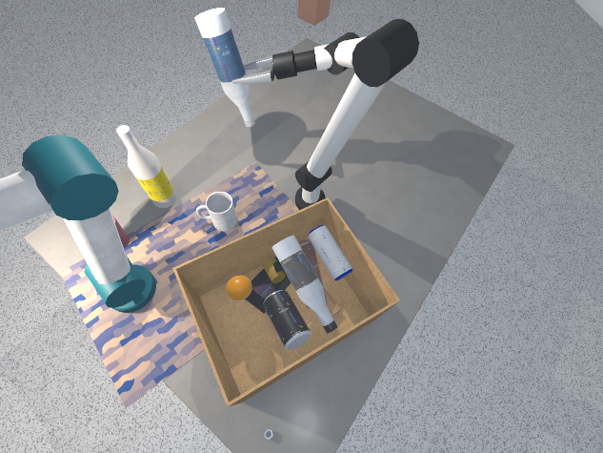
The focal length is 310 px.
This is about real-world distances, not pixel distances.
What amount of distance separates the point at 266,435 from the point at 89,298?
59.2 cm

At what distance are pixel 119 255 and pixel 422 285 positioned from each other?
80.6 centimetres

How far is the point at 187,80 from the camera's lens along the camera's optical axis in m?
2.201

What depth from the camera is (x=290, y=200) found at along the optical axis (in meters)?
1.029

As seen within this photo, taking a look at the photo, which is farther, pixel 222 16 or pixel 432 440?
pixel 432 440

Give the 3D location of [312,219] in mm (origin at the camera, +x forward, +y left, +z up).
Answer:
(831, -31, 17)

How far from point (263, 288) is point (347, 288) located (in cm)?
26.8

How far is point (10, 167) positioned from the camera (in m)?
1.769

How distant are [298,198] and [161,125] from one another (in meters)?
1.451

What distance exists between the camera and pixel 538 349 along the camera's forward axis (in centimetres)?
144.2

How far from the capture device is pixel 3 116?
194.6 cm

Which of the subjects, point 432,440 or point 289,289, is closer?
point 289,289

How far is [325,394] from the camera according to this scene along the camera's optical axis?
764 millimetres

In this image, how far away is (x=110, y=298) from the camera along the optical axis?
2.380ft

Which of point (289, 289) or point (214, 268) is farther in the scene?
point (289, 289)

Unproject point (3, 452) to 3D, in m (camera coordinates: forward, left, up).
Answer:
(1.160, 1.126, -0.853)

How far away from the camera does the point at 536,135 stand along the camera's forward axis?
6.977ft
